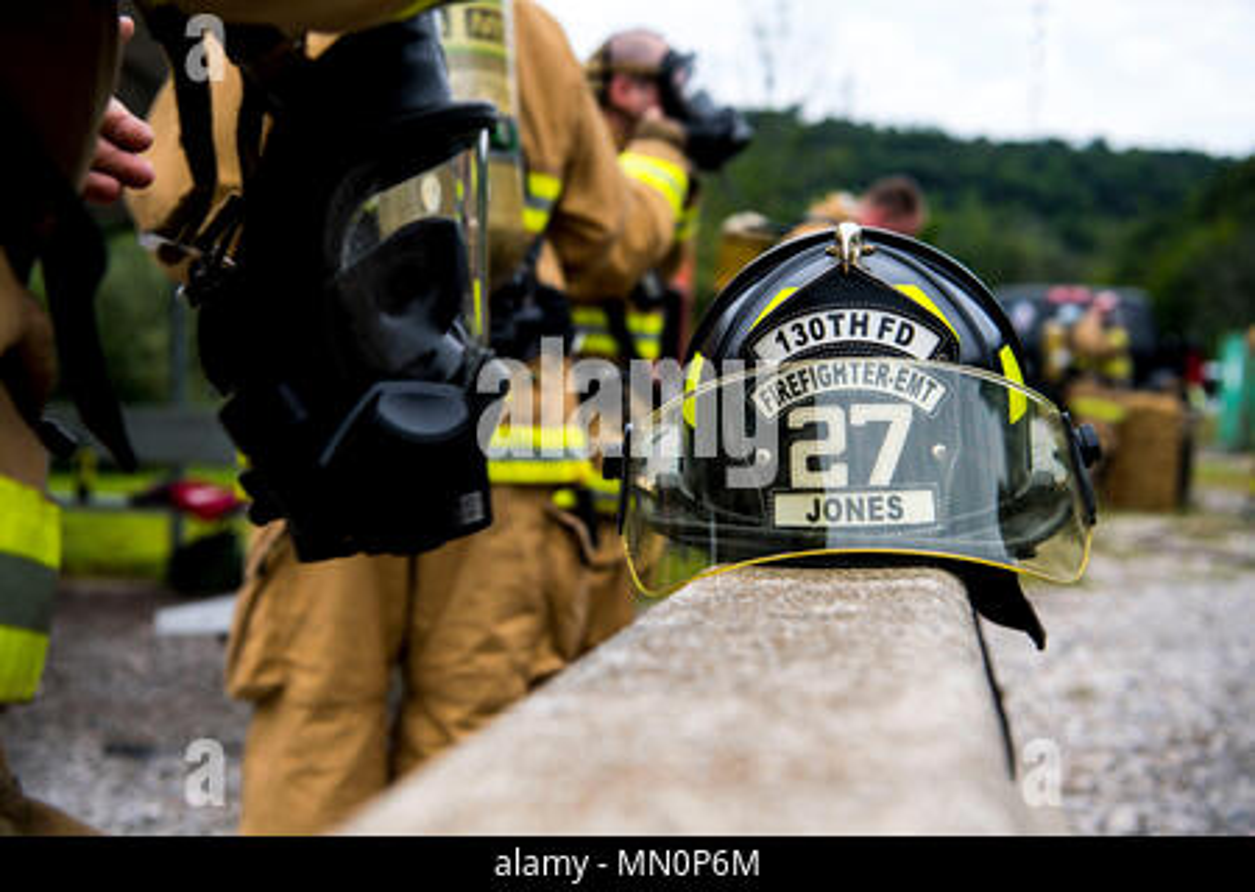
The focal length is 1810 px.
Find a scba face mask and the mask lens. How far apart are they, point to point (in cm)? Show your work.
Scba face mask: pixel (358, 302), depth ~ 104.7 cm
Mask lens: pixel (428, 213), depth ~ 111.6 cm
Gap in the image plane ~ 6.9 cm
Depth gap = 111.6 - 104.7 = 6.9 cm
Straight-line distance = sqrt(gap in the image plane**2 + depth gap**2) = sqrt(6.9**2 + 6.9**2) = 9.8 cm
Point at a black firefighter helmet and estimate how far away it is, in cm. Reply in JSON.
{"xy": [860, 430], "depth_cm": 106.7}
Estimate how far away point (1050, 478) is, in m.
1.10
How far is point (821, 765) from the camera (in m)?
0.71
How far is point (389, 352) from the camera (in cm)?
105.6
